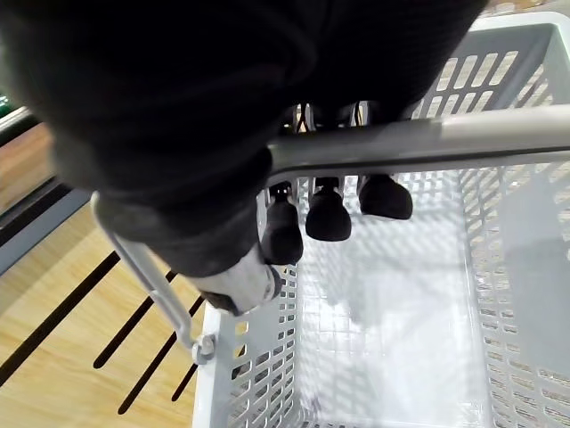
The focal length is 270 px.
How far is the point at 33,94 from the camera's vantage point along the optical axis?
0.041m

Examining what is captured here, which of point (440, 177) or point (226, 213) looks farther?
point (440, 177)

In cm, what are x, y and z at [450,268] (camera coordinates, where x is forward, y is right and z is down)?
(30.6, 19.6, 5.0)

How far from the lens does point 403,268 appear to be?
0.319 m

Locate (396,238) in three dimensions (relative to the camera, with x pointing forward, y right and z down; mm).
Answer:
(328, 144, 17)

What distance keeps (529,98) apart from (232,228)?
250 mm

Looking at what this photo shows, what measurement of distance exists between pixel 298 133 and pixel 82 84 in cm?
5.3

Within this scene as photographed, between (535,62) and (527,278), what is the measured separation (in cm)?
15.6

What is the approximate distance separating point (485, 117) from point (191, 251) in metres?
0.082

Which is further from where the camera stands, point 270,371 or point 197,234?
point 270,371

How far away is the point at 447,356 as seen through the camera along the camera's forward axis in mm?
287

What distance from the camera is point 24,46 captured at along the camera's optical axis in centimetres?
3.6

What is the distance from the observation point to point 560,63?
0.161m

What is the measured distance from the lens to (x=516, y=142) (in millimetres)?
68

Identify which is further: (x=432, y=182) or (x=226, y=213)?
(x=432, y=182)

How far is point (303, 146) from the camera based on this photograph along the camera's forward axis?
7.7 cm

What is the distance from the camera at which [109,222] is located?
2.46 inches
